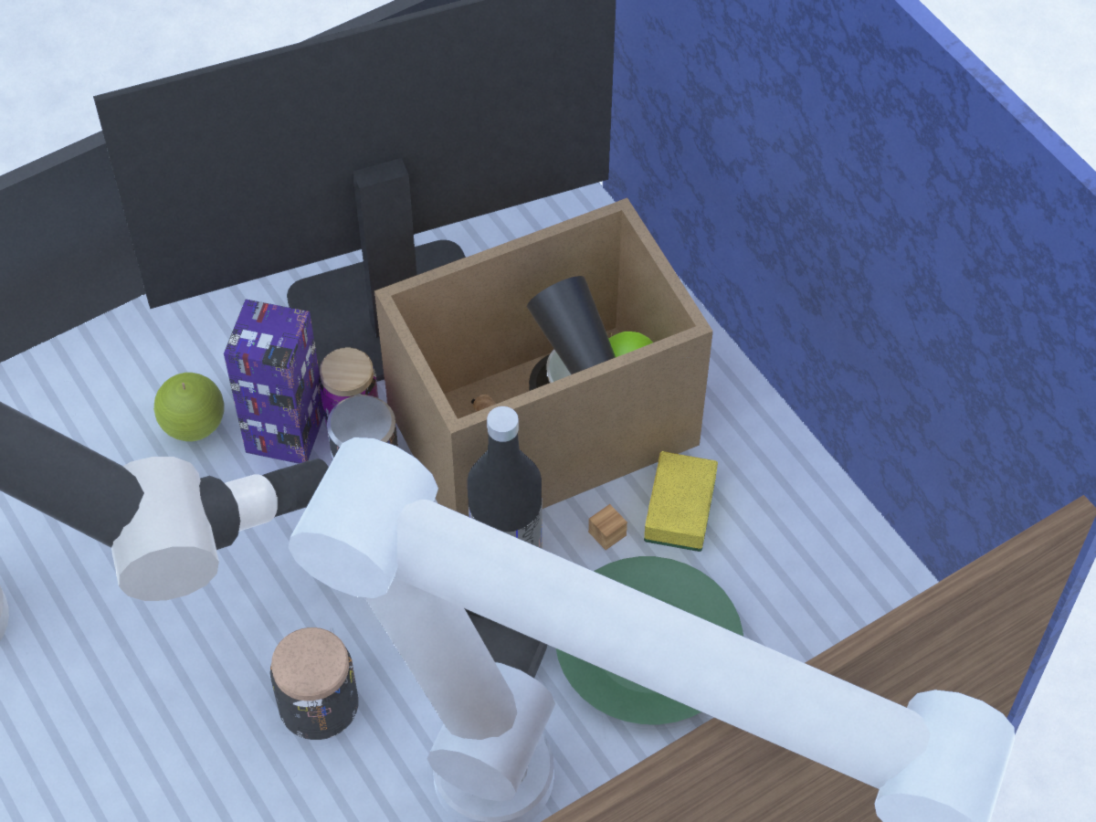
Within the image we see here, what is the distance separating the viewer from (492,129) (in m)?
2.198

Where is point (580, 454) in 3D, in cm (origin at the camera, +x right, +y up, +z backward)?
(3.5, -4.7, -220.5)

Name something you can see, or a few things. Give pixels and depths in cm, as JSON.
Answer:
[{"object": "sponge", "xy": [680, 501], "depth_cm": 222.7}, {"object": "cup", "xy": [572, 323], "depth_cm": 216.8}]

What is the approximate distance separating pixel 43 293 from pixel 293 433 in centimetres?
43.0

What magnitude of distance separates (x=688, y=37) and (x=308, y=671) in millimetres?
888

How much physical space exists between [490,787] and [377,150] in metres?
0.681

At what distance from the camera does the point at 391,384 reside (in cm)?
226.6

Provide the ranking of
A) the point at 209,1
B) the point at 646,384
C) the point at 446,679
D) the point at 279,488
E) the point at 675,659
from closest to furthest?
1. the point at 675,659
2. the point at 446,679
3. the point at 279,488
4. the point at 646,384
5. the point at 209,1

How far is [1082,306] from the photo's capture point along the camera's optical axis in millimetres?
1940

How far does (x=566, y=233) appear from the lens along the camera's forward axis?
2.206m

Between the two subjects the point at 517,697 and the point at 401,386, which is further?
the point at 401,386

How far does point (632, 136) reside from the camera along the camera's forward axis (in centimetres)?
266.8

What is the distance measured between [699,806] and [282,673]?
45.2 centimetres

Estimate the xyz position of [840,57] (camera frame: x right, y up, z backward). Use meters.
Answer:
(0.305, 0.368, -2.116)

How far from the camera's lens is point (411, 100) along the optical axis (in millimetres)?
2116

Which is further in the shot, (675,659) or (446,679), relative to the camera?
(446,679)

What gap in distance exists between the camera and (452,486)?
2.150m

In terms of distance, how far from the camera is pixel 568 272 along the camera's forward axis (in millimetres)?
2266
